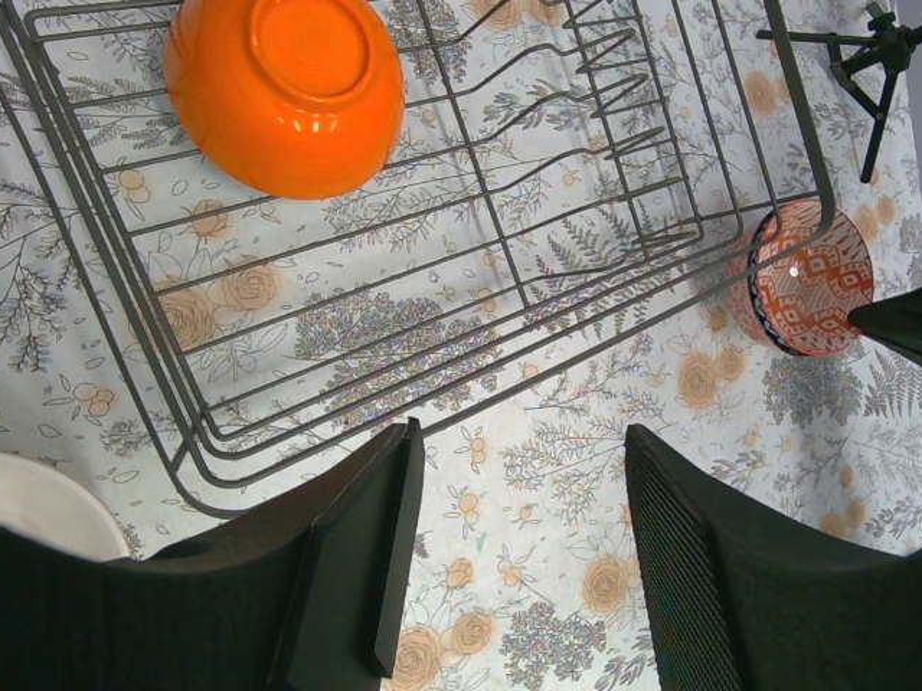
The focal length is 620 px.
Query: Does the orange bowl at pixel (281, 65) have to move farther from or closer to the camera to get to the red-patterned bowl at pixel (816, 284)?
Result: Farther.
Query: To land on the orange bowl at pixel (281, 65), should the red-patterned bowl at pixel (816, 284) move up or down on screen?
Result: Up.
Query: If the orange bowl at pixel (281, 65) were picked up and set down at the red-patterned bowl at pixel (816, 284), which way would it have moved across the image: left or right?
Result: Right.
